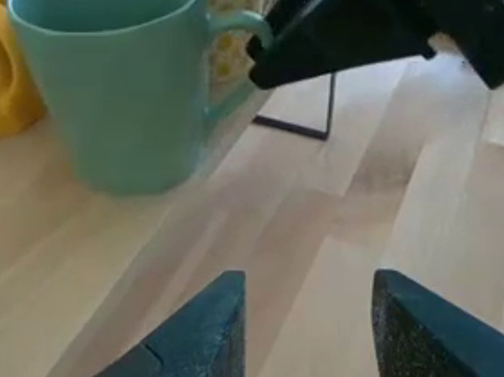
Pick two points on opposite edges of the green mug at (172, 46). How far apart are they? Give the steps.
Actual span ≈ 10.1 cm
Edge pixels: (47, 104), (248, 11)
Apparent span = √((248 − 47)² + (104 − 11)²) = 221 px
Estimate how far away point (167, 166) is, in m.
0.295
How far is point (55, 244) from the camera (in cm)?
28.0
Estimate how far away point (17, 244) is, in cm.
28.1
